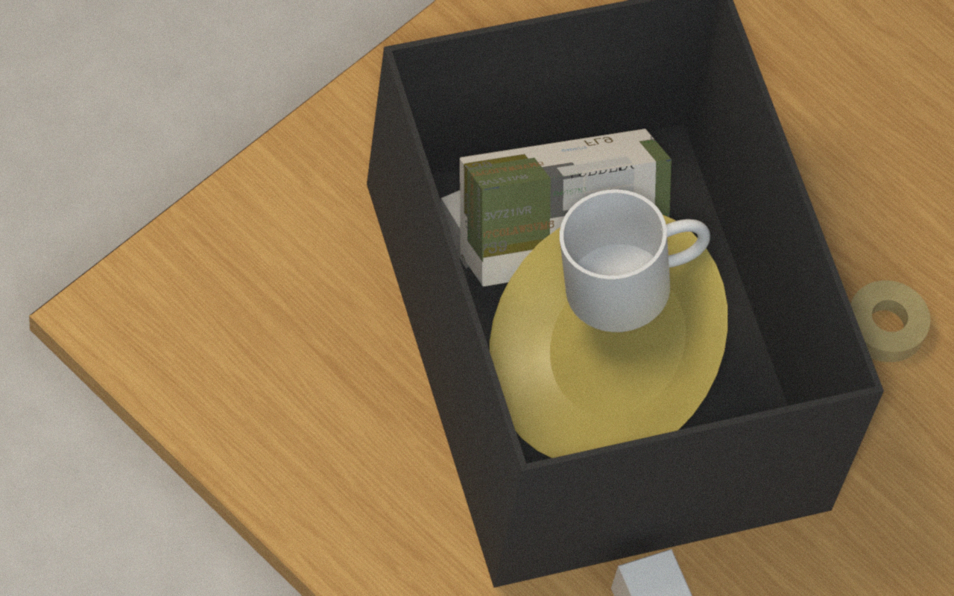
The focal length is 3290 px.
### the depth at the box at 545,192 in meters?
about 2.76 m

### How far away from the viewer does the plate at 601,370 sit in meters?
about 2.74 m

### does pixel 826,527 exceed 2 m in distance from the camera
yes

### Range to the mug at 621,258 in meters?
about 2.73 m

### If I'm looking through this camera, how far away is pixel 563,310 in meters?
about 2.77 m

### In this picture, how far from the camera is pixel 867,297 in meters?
about 2.87 m

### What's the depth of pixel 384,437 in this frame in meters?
about 2.78 m

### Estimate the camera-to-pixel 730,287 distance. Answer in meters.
about 2.88 m

